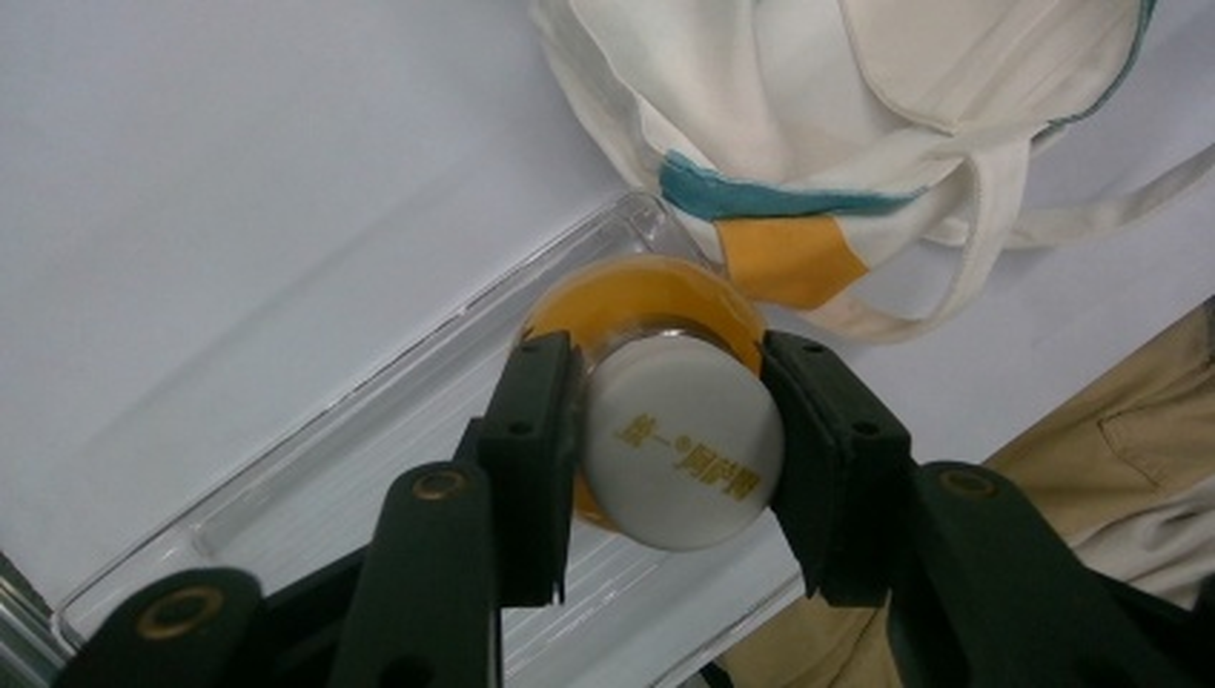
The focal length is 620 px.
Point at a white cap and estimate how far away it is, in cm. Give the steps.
Pixel: (686, 440)
Endpoints: (682, 336), (682, 548)
Size in the image = 548 - 336 = 212 px
Physical size: about 3.1 cm
Depth = focal length * physical size / size in the image = 620 * 3.1 / 212 = 9.1 cm
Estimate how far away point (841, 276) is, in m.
0.235
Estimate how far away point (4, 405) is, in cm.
27.4
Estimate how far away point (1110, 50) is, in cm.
21.5
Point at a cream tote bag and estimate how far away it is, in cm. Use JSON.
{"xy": [832, 124], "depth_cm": 29.5}
